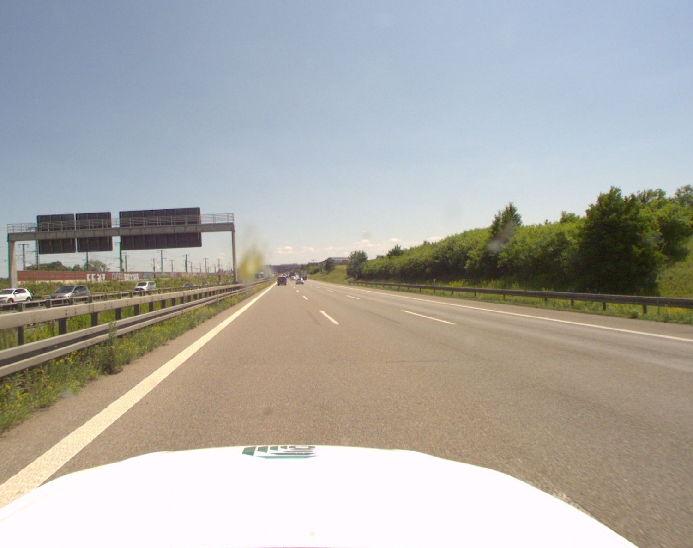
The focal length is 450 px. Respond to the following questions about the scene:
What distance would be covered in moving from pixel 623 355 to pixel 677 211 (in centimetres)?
3303

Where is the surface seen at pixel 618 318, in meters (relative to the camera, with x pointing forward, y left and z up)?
(17.59, -9.30, -1.55)

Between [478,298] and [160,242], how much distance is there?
33.4 metres

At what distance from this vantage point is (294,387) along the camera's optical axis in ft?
20.7

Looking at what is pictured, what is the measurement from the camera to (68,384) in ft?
18.8

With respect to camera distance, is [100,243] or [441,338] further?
[100,243]

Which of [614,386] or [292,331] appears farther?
[292,331]

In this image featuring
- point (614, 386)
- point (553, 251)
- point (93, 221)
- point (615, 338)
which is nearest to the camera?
point (614, 386)

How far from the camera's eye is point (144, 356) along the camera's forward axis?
863 cm

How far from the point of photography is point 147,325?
34.4ft

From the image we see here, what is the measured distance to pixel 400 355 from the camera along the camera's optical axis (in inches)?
363

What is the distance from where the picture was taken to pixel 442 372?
299 inches

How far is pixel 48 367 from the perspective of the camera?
19.0ft

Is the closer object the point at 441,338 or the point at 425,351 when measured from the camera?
the point at 425,351

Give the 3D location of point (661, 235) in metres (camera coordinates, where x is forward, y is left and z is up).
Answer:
(38.14, -23.02, 2.80)

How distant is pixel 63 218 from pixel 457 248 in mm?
46868

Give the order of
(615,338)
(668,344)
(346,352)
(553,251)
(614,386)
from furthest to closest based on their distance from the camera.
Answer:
(553,251)
(615,338)
(668,344)
(346,352)
(614,386)

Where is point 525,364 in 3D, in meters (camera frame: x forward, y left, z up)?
(8.43, -3.00, -1.56)

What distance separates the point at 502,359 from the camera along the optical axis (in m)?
8.82

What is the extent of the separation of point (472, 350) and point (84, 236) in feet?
152

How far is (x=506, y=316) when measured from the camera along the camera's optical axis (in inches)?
736

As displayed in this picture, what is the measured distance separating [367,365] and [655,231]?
31873 mm

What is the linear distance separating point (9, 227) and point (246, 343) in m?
47.3
